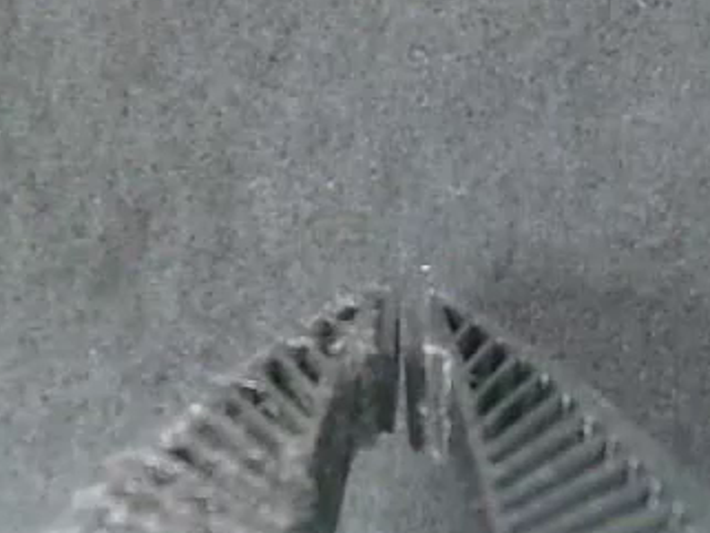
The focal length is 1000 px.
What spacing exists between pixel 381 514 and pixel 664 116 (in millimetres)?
65

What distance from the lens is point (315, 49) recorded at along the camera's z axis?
5.52 inches

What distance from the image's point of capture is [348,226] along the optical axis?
5.49 inches

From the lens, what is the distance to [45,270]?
14.8cm

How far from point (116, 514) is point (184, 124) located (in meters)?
0.066

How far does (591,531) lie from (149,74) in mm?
90

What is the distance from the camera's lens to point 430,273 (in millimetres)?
137

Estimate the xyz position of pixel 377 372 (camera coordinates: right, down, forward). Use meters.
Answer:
(0.003, 0.012, 0.120)

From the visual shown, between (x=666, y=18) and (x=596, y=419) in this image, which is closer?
(x=596, y=419)

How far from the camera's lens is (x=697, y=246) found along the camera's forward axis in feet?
0.427

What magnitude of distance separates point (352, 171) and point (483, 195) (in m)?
0.018

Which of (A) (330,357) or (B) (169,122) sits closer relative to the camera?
(A) (330,357)

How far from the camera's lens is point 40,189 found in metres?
0.148

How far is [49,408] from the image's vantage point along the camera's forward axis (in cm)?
14.8

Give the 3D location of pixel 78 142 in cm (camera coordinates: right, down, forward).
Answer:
(-3.9, -1.8, 14.7)

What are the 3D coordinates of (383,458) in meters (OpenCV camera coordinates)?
(0.004, 0.026, 0.138)

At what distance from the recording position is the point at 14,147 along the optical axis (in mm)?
149

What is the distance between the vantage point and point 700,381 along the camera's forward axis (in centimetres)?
13.0

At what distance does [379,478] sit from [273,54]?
0.197 ft
